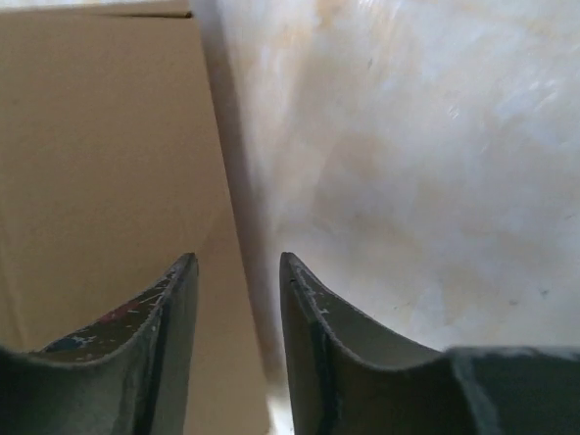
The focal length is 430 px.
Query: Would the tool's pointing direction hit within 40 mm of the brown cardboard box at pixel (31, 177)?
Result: No
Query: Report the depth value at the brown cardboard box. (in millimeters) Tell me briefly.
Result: About 130 mm.
